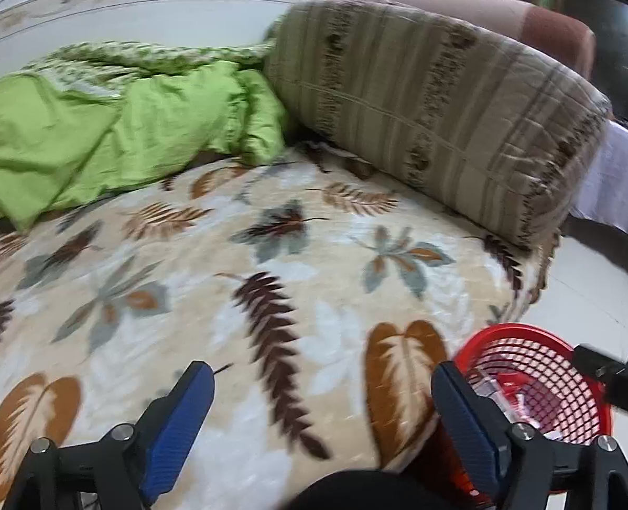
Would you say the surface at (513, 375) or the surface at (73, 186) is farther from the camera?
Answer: The surface at (73, 186).
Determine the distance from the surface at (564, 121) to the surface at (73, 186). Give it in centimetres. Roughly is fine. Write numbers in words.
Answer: Eighty-nine centimetres.
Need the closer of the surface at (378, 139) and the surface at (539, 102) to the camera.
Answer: The surface at (539, 102).
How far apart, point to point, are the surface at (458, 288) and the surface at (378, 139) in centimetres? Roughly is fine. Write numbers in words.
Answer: Thirty-nine centimetres.
